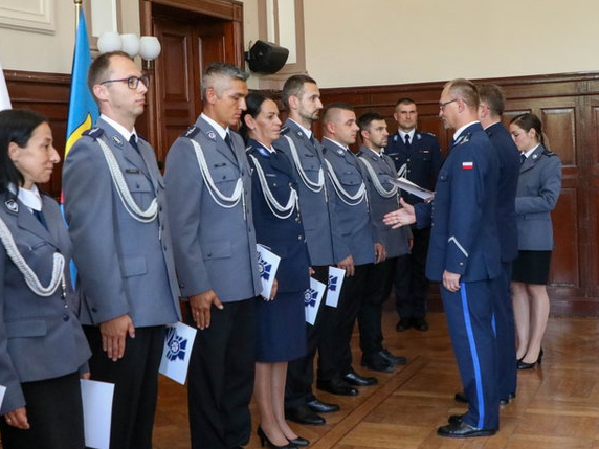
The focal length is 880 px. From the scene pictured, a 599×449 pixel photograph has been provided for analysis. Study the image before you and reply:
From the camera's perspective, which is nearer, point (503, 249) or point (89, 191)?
point (89, 191)

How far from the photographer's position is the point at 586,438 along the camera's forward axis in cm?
386

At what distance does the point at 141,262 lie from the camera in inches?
108

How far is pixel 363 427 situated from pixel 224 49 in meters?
3.32

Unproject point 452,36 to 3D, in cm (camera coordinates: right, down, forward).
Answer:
(121, -149, 700)

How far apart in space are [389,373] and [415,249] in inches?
57.8

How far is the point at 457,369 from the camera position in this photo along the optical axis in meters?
5.13

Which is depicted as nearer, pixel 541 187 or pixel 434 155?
pixel 541 187

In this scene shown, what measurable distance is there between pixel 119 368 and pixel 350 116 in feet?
7.69

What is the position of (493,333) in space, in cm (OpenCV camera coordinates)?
(88, 49, 406)

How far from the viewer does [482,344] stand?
3.90 meters

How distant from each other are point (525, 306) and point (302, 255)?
199 centimetres

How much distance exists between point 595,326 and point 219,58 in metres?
3.30

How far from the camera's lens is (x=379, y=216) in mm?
5315

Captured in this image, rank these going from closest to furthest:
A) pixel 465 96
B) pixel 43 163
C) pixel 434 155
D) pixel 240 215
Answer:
pixel 43 163 < pixel 240 215 < pixel 465 96 < pixel 434 155

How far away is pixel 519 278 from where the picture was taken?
16.6 feet

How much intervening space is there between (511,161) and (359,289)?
110 centimetres

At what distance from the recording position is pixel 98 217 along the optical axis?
263 centimetres

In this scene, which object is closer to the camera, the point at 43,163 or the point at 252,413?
the point at 43,163

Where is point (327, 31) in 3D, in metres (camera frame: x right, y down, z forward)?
(0.23, -1.60, 7.33)

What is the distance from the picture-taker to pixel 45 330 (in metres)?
2.25

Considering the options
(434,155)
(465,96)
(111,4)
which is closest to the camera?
(465,96)

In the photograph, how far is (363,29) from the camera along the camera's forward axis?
7233mm
